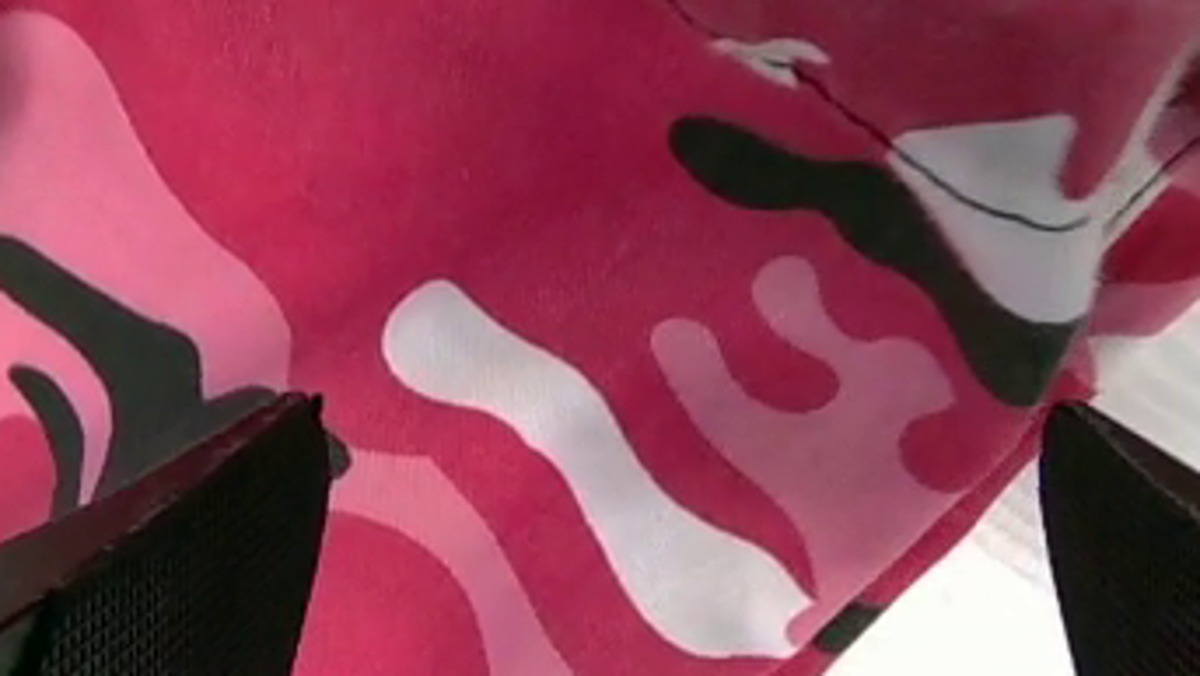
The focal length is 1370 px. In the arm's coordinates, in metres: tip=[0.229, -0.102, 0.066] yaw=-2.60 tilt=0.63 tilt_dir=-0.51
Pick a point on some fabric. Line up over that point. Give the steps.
Fabric: at (491, 36)
Spot straight below the gripper: (743, 352)
Offset right in the picture ≈ -0.031 m
Offset up in the picture ≈ 0.037 m
Picture right, in the arm's axes = (cos(yaw), sin(yaw)) = (cos(-2.60), sin(-2.60)) = (-0.857, -0.516)
Picture up, in the arm's axes = (-sin(yaw), cos(yaw)) = (0.516, -0.857)
Move = offset right * picture right + offset up * picture up = -0.031 * (-0.857, -0.516) + 0.037 * (0.516, -0.857) = (0.046, -0.016) m
New position = tip + move = (0.229, -0.102) + (0.046, -0.016) = (0.275, -0.118) m
Distance to move = sqrt(0.046^2 + (-0.016)^2) = 0.049 m
Lined up to begin with (within 0.02 m)? 0.049 >= 0.02, so no
